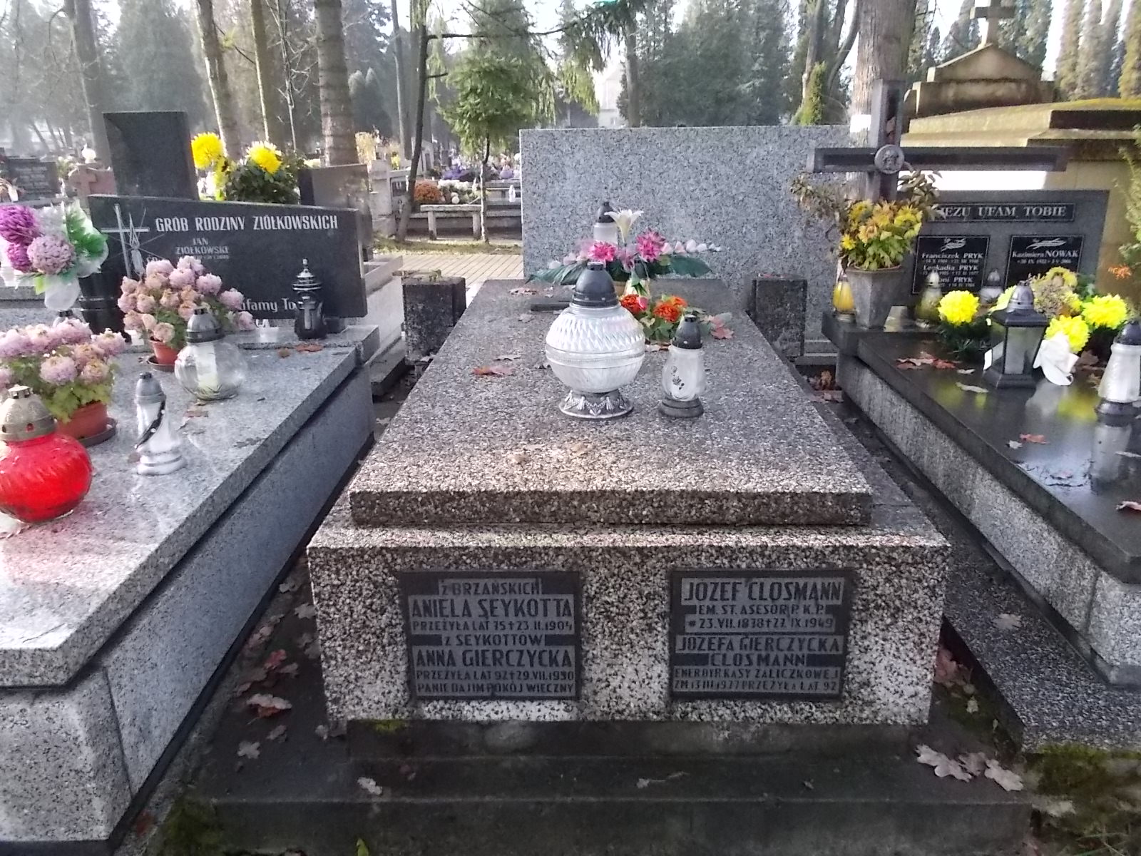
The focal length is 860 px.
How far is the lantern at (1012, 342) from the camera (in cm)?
254.1
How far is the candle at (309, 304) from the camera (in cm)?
295.8
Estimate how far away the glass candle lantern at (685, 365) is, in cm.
189.7
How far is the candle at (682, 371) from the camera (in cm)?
189.7
